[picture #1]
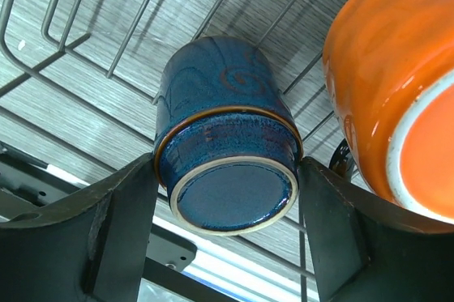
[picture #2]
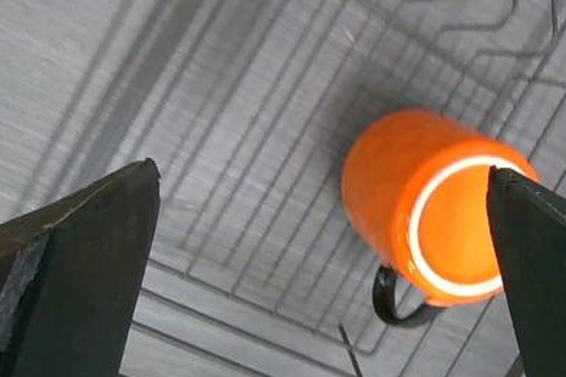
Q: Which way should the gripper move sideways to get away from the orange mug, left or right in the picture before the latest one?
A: left
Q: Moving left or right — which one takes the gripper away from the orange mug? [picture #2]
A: left
